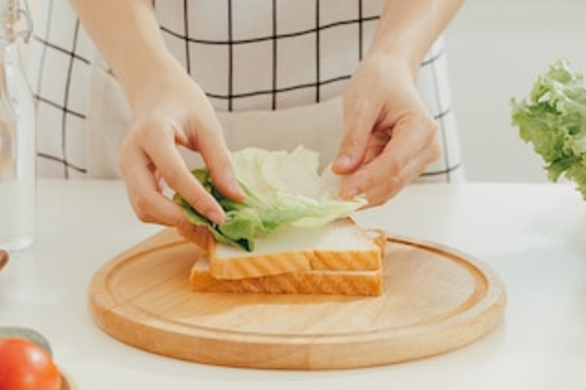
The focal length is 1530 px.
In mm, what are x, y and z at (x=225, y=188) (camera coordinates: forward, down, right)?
(1321, -6, -58)

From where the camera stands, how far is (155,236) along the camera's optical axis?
1.42m

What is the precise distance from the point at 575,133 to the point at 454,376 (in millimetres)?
357

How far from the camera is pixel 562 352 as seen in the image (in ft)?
3.98

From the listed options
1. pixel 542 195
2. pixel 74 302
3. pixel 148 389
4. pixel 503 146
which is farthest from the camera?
pixel 503 146

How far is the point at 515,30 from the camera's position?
3.38 metres

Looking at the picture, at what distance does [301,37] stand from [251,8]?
0.07m

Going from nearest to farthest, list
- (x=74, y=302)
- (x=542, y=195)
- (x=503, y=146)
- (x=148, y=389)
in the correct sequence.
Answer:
(x=148, y=389) < (x=74, y=302) < (x=542, y=195) < (x=503, y=146)

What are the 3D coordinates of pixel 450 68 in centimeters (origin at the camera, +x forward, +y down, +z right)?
(341, -28, 35)

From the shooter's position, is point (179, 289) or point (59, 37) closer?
point (179, 289)

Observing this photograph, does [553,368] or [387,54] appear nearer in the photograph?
[553,368]

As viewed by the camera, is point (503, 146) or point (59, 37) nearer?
point (59, 37)

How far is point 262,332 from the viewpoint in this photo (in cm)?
118

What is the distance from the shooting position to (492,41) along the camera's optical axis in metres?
3.39

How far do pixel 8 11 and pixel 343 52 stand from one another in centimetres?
53

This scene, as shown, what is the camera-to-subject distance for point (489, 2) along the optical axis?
3.36 meters

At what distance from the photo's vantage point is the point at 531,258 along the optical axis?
4.80ft

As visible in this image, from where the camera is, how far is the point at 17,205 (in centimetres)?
146

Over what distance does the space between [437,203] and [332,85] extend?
227 mm

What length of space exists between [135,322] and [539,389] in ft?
1.02

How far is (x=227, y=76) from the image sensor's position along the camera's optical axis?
178 centimetres

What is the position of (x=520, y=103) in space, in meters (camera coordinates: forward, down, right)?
(1.49, -0.09, 0.22)

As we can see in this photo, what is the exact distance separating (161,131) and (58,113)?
0.58 meters
